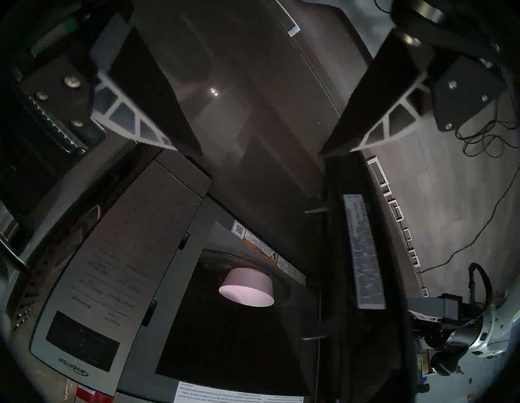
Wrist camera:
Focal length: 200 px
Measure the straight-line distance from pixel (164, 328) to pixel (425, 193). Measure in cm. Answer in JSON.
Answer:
{"result_cm": 164.7}
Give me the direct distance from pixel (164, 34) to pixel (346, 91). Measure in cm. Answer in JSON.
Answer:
{"result_cm": 21.7}
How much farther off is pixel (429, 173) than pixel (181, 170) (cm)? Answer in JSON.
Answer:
{"result_cm": 87.0}
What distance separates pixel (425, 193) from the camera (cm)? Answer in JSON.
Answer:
{"result_cm": 124.8}
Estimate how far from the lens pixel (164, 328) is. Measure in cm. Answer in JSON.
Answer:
{"result_cm": 21.3}
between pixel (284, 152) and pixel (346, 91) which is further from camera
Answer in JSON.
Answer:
{"result": "pixel (284, 152)"}
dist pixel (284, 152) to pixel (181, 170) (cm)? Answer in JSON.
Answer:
{"result_cm": 14.8}
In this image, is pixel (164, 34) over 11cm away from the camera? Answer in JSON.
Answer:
{"result": true}
